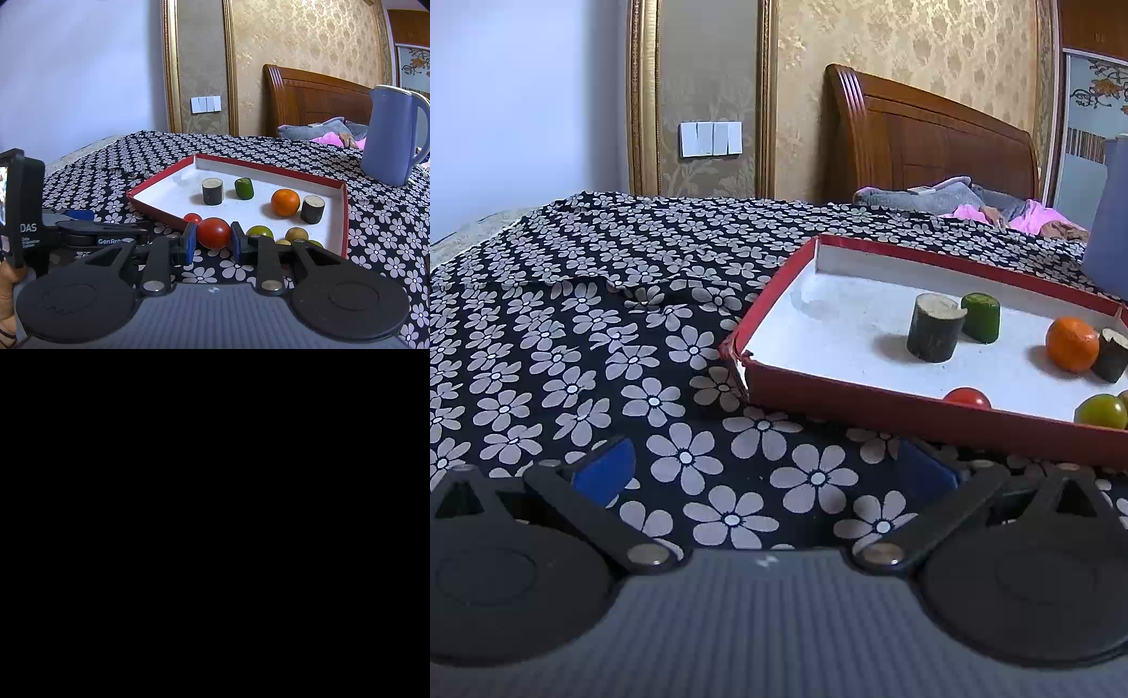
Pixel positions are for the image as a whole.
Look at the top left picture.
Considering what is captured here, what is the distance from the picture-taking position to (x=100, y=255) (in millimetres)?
70

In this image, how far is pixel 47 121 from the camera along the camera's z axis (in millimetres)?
762

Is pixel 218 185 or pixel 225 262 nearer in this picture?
pixel 225 262

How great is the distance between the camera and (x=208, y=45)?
947mm

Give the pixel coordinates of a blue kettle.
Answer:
[391, 137]

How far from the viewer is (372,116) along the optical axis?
368 millimetres

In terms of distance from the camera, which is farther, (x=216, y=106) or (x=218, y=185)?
(x=216, y=106)

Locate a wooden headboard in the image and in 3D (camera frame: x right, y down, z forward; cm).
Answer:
(309, 94), at (67.7, -60.1, 121.5)

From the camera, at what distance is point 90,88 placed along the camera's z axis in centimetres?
85.3

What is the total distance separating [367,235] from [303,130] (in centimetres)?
104.3

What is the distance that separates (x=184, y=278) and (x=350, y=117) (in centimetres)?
185.4

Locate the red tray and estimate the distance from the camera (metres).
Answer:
(274, 168), 0.356 metres

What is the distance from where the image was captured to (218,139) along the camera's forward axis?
2.228ft

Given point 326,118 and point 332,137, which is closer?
point 332,137

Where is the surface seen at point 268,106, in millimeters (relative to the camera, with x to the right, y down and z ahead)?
(361, -481, 1228)

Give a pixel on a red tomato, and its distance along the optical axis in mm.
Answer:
[214, 232], 134 mm

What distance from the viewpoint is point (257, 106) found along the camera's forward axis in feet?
4.024

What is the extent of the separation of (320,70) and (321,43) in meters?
0.246

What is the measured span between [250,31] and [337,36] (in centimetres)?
97.3

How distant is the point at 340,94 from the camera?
1316 mm

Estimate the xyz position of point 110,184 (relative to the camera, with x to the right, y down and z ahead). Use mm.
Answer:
(-230, 13, 414)
